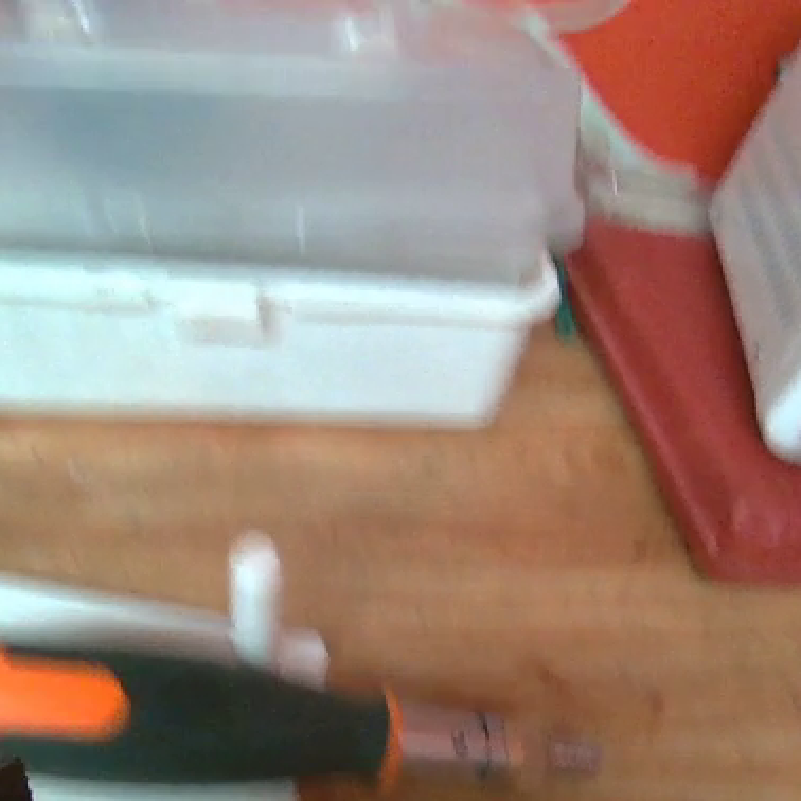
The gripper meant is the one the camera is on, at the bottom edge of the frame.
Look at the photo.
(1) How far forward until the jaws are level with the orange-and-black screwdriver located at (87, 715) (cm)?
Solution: 7.7 cm forward.
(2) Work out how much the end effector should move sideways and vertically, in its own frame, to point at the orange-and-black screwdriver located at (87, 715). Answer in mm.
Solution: Move 78 mm to the left and 58 mm down.
